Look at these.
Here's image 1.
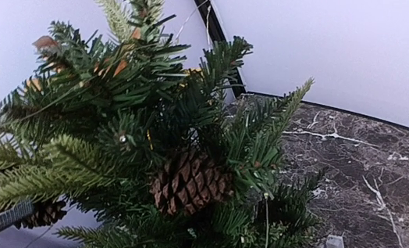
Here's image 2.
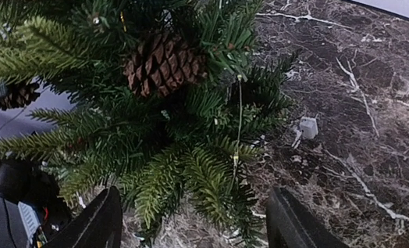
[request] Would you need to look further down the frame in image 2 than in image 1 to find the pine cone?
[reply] no
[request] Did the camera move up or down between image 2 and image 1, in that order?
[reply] up
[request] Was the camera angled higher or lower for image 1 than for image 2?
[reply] higher
